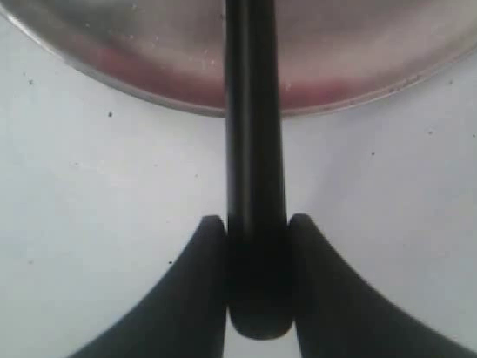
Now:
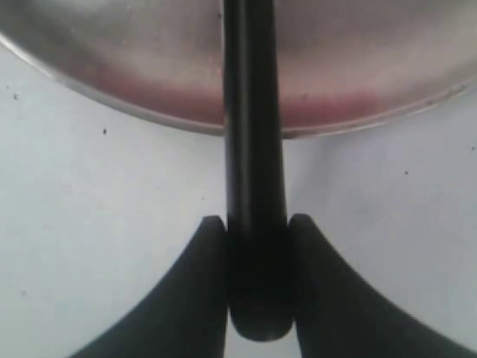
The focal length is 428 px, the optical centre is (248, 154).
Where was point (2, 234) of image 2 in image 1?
[13, 206]
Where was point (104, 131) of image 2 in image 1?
[110, 115]
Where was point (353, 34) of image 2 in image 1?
[329, 30]
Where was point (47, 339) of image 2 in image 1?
[53, 303]
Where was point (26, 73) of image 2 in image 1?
[40, 60]
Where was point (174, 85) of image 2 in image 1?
[174, 72]
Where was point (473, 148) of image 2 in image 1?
[431, 130]
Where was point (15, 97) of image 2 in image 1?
[30, 82]
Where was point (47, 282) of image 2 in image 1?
[54, 250]
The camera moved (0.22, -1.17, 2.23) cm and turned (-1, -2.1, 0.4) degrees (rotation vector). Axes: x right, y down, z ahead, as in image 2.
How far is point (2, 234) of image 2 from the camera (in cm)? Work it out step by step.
Same point in image 1: (13, 206)
Lens distortion: small
Corrected for the turn = (13, 206) rotated by (1, 2.1, -0.4) degrees = (34, 199)
Shift in y = 199 - 234 = -35 px
Pixels from centre = 199 - 154 = 45 px
Depth = (focal length * move down - pixels from centre * move ahead) / shift = (428 * (-1.17) - 45 * 2.23) / (-35) = (-500.76 - 100.35) / (-35) = -601.11 / (-35) = 17.2 cm
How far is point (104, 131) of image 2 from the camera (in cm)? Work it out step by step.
Same point in image 1: (110, 115)
Lens distortion: small
Corrected for the turn = (110, 115) rotated by (1, 2.1, -0.4) degrees = (127, 109)
Shift in x = 127 - 104 = 23 px
Pixels from centre = 127 - 248 = -121 px
Depth = (focal length * move right - pixels from centre * move ahead) / shift = (428 * 0.22 - (-121) * 2.23) / 23 = (94.16 - (-269.83)) / 23 = 363.99 / 23 = 15.8 cm
